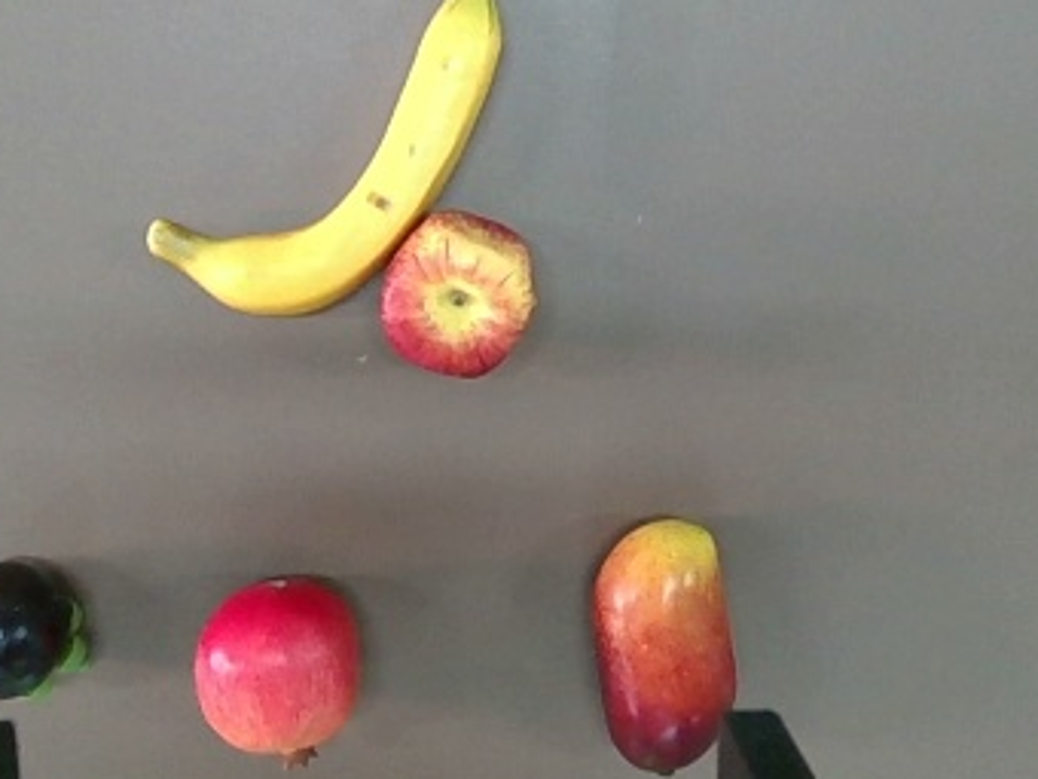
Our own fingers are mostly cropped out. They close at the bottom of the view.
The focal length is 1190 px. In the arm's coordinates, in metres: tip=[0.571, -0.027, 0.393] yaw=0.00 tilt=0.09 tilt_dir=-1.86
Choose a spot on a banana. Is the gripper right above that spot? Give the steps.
Banana: at (291, 273)
Spot straight below the gripper: (448, 302)
Gap right in the picture ~ -0.070 m
Gap up in the picture ~ 0.009 m
Picture right, in the arm's axes = (cos(yaw), sin(yaw)) = (cos(0.00), sin(0.00)) = (1.000, 0.000)
Picture up, in the arm's axes = (-sin(yaw), cos(yaw)) = (0.000, 1.000)
Move = gap right * picture right + gap up * picture up = -0.070 * (1.000, 0.000) + 0.009 * (0.000, 1.000) = (-0.070, 0.009) m
Target = tip + move = (0.571, -0.027) + (-0.070, 0.009) = (0.501, -0.018) m
Length of the move = sqrt((-0.070)**2 + 0.009**2) = 0.071 m
Lined up (within 0.02 m)? 0.071 >= 0.02, so no
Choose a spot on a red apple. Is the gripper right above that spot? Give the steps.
Red apple: at (459, 297)
Spot straight below the gripper: (448, 302)
Gap right in the picture ~ 0.005 m
Gap up in the picture ~ 0.002 m
Picture right, in the arm's axes = (cos(yaw), sin(yaw)) = (cos(0.00), sin(0.00)) = (1.000, 0.000)
Picture up, in the arm's axes = (-sin(yaw), cos(yaw)) = (0.000, 1.000)
Move = gap right * picture right + gap up * picture up = 0.005 * (1.000, 0.000) + 0.002 * (0.000, 1.000) = (0.005, 0.002) m
Target = tip + move = (0.571, -0.027) + (0.005, 0.002) = (0.576, -0.025) m
Length of the move = sqrt(0.005**2 + 0.002**2) = 0.005 m
Lined up (within 0.02 m)? 0.005 < 0.02, so yes
